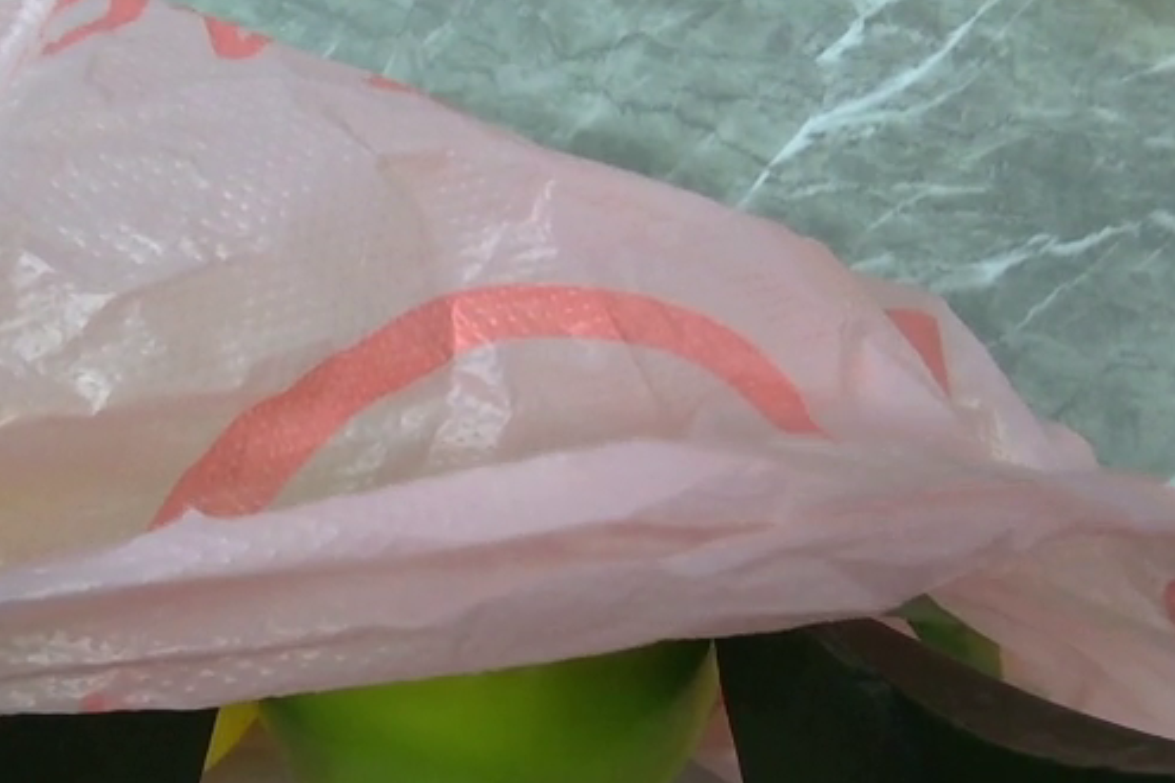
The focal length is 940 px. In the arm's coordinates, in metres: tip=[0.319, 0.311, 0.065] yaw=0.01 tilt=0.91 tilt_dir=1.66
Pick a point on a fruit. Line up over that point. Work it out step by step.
Fruit: at (487, 746)
Spot straight below the gripper: (472, 559)
Offset right in the picture ≈ 0.008 m
Offset up in the picture ≈ -0.018 m
Picture right, in the arm's axes = (cos(yaw), sin(yaw)) = (cos(0.01), sin(0.01)) = (1.000, 0.010)
Picture up, in the arm's axes = (-sin(yaw), cos(yaw)) = (-0.010, 1.000)
Move = offset right * picture right + offset up * picture up = 0.008 * (1.000, 0.010) + (-0.018) * (-0.010, 1.000) = (0.008, -0.018) m
New position = tip + move = (0.319, 0.311) + (0.008, -0.018) = (0.327, 0.293) m
Distance to move = sqrt(0.008^2 + (-0.018)^2) = 0.01970 m
Lined up to begin with (within 0.02 m)? 0.01970 < 0.02, so yes
